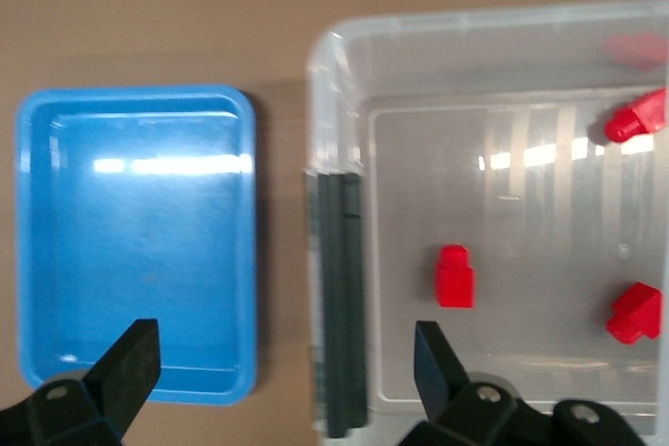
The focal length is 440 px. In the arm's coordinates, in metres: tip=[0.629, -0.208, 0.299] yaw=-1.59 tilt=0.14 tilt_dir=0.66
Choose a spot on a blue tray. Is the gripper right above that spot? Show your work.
Blue tray: at (137, 176)
Where the gripper would land: (316, 277)
Gap right in the image ≈ -0.214 m
Gap up in the image ≈ 0.080 m
Image right, in the arm's axes = (cos(yaw), sin(yaw)) = (cos(-1.59), sin(-1.59)) = (-0.019, -1.000)
Image up, in the arm's axes = (-sin(yaw), cos(yaw)) = (1.000, -0.019)
Move = gap right × image right + gap up × image up = -0.214 × (-0.019, -1.000) + 0.080 × (1.000, -0.019) = (0.084, 0.212) m
Goal = tip + move = (0.629, -0.208) + (0.084, 0.212) = (0.713, 0.004) m
Distance to move = √(0.084² + 0.212²) = 0.228 m
Lined up (within 0.02 m)? 0.228 ≥ 0.02, so no
